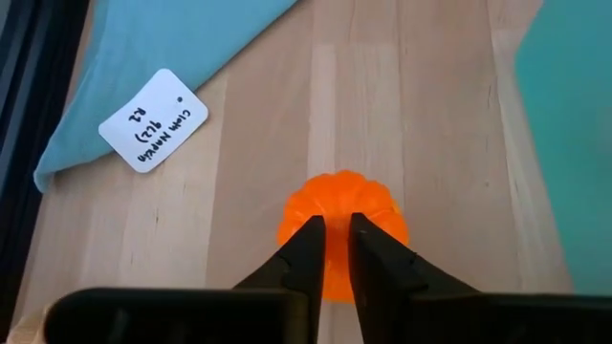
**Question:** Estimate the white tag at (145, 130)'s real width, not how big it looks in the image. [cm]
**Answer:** around 3.4 cm

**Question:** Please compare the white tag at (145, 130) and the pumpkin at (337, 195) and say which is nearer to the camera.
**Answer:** the pumpkin

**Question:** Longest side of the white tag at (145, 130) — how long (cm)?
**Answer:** around 4.8 cm

